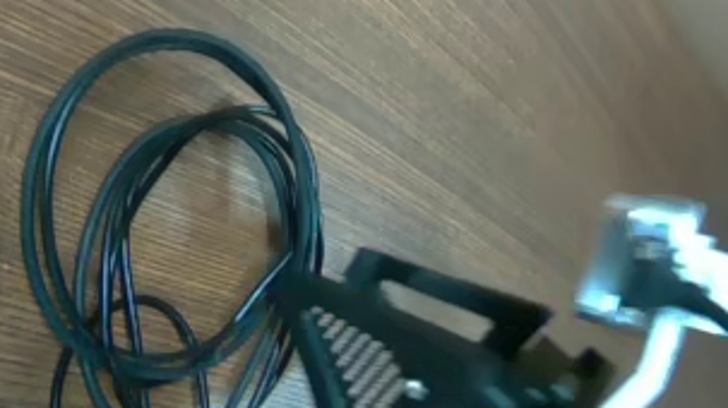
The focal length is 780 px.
(1) From where this photo was taken, how far away is the spot at pixel (97, 390) (millimeters)? Just the number.
Solution: 252
(2) Please estimate how far the spot at pixel (90, 63) lies from the spot at pixel (97, 390). (Unit: millimeters) Just the number.
Solution: 109
(3) which one is more distant the spot at pixel (724, 368) or the spot at pixel (90, 63)
Solution: spot at pixel (724, 368)
(4) Farther one, the spot at pixel (558, 159) or the spot at pixel (400, 133)?
Solution: spot at pixel (558, 159)
(5) Judge whether the spot at pixel (380, 186) lies more than 700 mm away from the camera.
Solution: No.
(6) distance from camera to the spot at pixel (323, 27) (millimeters)? Just the number.
Solution: 340
